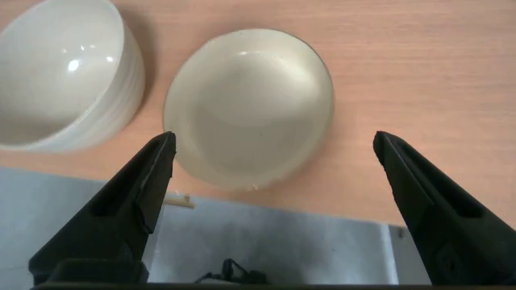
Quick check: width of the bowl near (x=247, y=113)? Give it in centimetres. Best guess: 15.8 centimetres.
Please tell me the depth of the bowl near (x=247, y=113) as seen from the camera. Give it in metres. 0.264 metres.
